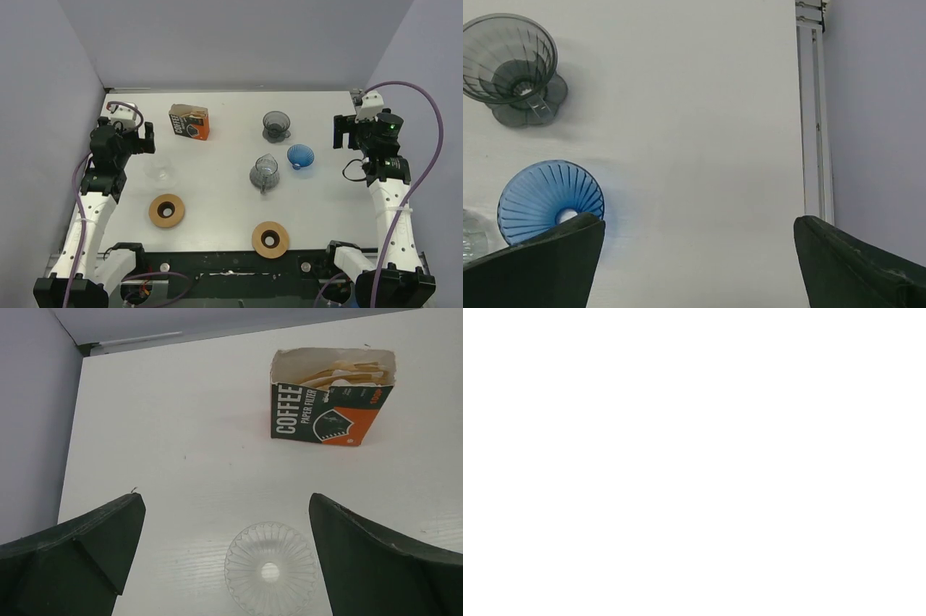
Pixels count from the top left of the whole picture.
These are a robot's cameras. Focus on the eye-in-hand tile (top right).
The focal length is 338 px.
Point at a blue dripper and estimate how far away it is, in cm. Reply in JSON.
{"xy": [550, 203], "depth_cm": 36.5}
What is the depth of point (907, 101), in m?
0.378
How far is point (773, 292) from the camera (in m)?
0.408
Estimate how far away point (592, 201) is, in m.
0.343
